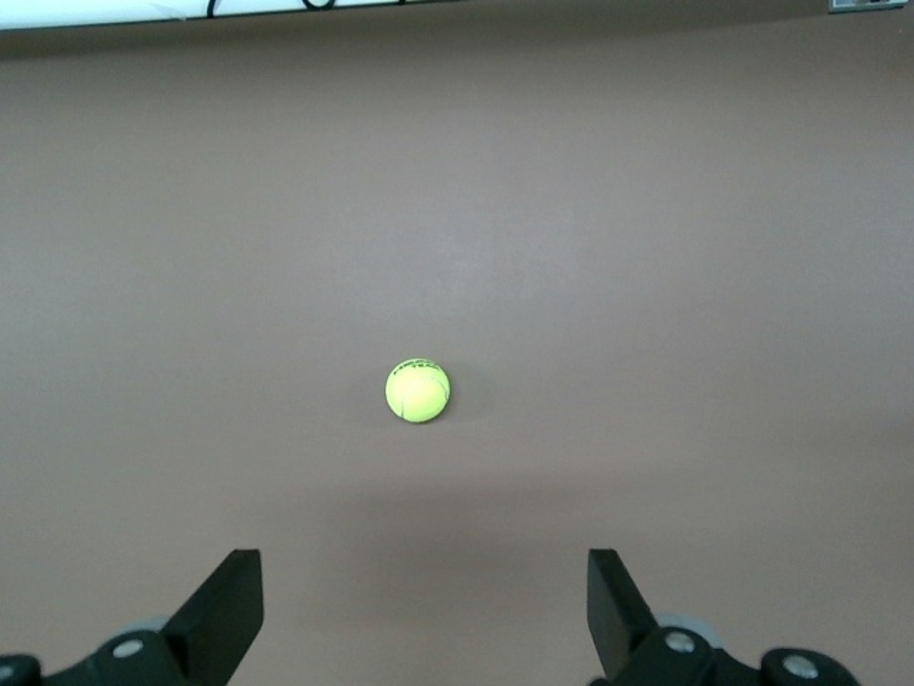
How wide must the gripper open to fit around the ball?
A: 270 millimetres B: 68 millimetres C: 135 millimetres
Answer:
B
